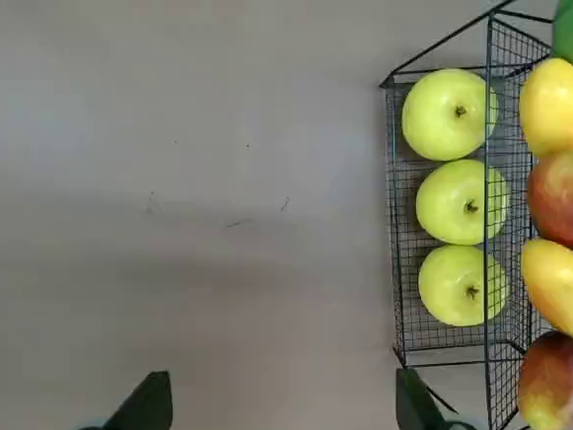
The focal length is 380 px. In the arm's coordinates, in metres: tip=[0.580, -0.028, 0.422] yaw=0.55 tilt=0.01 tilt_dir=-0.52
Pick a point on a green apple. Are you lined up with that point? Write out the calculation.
Green apple: pixel (443, 120)
Spot straight below the gripper: (301, 240)
Error right in the image ≈ 0.168 m
Error up in the image ≈ 0.153 m
Image right, in the arm's axes = (cos(yaw), sin(yaw)) = (cos(0.55), sin(0.55)) = (0.853, 0.523)
Image up, in the arm's axes = (-sin(yaw), cos(yaw)) = (-0.523, 0.853)
Move = error right × image right + error up × image up = 0.168 × (0.853, 0.523) + 0.153 × (-0.523, 0.853) = (0.063, 0.218) m
Goal = tip + move = (0.580, -0.028) + (0.063, 0.218) = (0.643, 0.190) m
Distance to move = √(0.063² + 0.218²) = 0.227 m
Lined up (within 0.02 m)? 0.227 ≥ 0.02, so no
